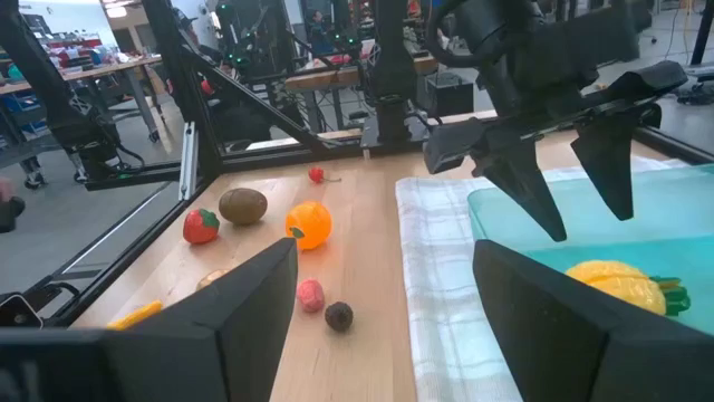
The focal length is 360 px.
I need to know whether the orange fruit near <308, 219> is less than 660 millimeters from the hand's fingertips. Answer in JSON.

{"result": true}

